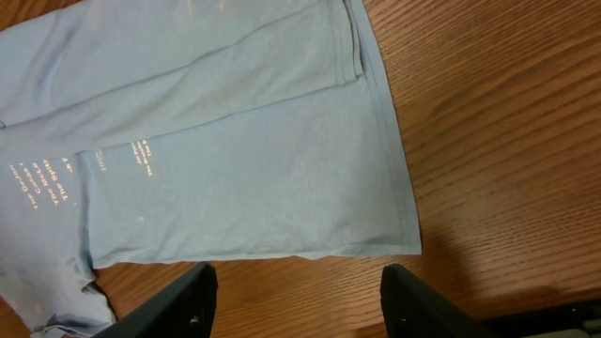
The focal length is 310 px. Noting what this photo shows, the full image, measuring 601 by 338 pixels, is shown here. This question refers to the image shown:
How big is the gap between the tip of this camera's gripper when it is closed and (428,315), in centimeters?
4.2

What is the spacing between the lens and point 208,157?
30.3 cm

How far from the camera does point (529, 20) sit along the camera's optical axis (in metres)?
0.205

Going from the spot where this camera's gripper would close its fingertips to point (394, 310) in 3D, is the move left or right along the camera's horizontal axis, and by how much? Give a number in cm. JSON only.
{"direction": "right", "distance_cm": 2.7}

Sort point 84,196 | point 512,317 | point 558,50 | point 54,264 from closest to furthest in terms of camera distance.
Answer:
point 558,50 < point 512,317 < point 84,196 < point 54,264

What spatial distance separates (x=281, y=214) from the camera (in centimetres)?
30.0

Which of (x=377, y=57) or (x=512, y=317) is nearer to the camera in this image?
(x=377, y=57)

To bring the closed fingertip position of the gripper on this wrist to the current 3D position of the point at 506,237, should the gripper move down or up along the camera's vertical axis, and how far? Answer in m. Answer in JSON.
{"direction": "down", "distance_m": 0.023}

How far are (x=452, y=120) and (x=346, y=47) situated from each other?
0.100 m

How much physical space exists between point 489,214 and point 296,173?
16.7 centimetres

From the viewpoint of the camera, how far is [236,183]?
304mm

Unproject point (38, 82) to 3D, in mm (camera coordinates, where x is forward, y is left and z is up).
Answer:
(333, 286, 95)

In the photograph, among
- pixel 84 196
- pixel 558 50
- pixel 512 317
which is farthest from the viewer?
pixel 84 196

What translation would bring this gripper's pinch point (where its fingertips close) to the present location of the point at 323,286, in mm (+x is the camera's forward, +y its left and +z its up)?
(221, -27, -89)

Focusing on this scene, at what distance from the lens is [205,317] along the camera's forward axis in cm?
8.6

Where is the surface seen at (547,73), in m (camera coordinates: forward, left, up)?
(0.211, -0.175, 0.066)

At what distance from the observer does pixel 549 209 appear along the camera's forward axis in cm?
23.7

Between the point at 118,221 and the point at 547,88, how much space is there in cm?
43.6

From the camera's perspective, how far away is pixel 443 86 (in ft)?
0.758

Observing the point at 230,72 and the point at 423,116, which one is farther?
the point at 230,72

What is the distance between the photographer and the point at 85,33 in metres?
0.299

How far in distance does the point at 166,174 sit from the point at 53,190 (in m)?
0.177

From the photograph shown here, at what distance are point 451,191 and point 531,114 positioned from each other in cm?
8.0

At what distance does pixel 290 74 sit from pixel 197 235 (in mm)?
202

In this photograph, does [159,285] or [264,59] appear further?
[159,285]

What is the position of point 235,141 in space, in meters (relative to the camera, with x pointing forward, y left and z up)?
(0.290, 0.059, 0.025)

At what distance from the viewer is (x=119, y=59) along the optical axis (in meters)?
0.298
